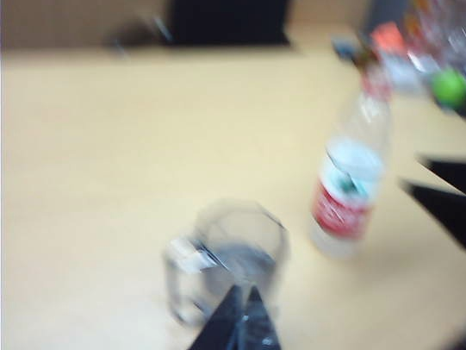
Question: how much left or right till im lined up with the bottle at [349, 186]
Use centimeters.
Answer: My estimate is 8.1 cm right.

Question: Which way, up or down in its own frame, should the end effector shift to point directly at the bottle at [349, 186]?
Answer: Go down.

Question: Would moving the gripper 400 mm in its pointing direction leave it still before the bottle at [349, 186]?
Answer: No

